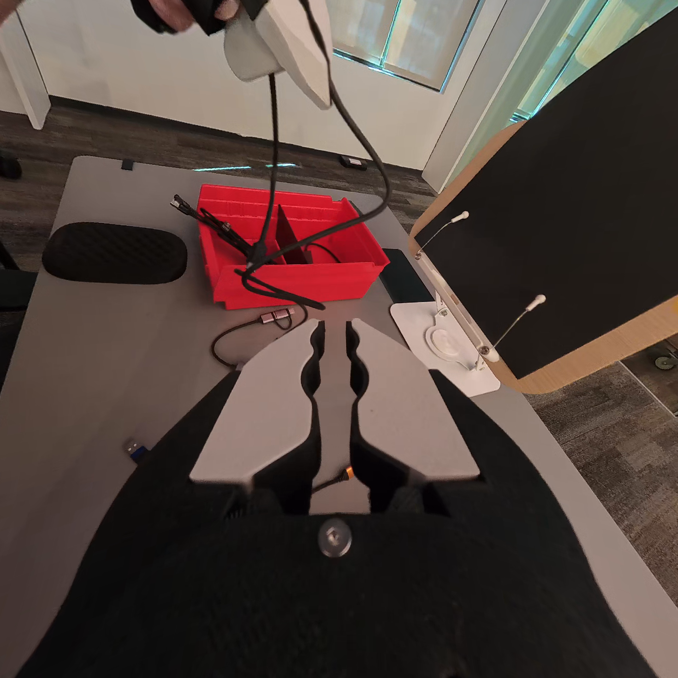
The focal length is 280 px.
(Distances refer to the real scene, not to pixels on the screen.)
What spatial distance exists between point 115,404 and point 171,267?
0.235 metres

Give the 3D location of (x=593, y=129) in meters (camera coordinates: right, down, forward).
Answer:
(0.310, -0.256, 0.347)

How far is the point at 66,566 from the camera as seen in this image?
0.250 meters

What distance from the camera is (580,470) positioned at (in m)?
1.402

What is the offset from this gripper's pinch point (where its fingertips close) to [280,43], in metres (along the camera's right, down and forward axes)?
(-0.031, -0.159, 0.014)

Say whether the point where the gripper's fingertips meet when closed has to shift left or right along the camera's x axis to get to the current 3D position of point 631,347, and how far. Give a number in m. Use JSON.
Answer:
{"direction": "right", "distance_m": 0.302}

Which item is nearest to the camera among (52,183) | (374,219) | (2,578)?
(2,578)

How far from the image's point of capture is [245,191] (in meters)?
0.512

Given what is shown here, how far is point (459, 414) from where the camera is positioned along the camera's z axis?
80 millimetres

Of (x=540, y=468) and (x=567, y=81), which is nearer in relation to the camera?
(x=540, y=468)

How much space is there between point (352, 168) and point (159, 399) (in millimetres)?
3181

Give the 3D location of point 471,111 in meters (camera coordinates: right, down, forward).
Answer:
(1.295, -2.220, 2.771)

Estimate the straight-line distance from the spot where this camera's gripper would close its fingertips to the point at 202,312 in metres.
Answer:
0.376

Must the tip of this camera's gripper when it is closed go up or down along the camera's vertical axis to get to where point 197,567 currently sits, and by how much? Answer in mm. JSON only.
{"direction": "down", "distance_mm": 44}

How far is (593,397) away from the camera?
1785mm

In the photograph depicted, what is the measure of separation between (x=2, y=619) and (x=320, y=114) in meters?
3.269

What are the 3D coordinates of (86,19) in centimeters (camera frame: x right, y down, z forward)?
(-156.6, -197.8, 176.4)

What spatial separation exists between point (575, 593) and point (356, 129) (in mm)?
253

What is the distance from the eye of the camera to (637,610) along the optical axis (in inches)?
14.63

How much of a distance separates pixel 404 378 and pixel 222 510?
0.200 feet

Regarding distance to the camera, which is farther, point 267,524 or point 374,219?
point 374,219

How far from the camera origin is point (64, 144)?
177.1 cm

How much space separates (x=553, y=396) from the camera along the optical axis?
1679 millimetres

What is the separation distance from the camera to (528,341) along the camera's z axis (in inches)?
14.00

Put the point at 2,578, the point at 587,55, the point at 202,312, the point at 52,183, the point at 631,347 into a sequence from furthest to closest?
1. the point at 587,55
2. the point at 52,183
3. the point at 202,312
4. the point at 631,347
5. the point at 2,578

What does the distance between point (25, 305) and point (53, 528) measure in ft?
1.365

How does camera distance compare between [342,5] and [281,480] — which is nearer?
[281,480]
